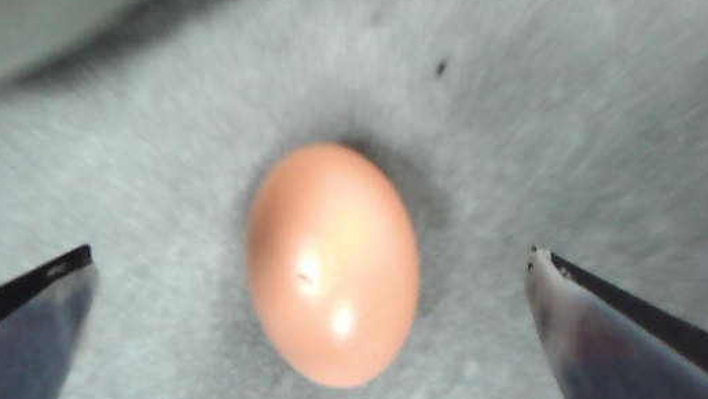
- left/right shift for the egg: 0.5 cm to the right
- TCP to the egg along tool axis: 1.4 cm
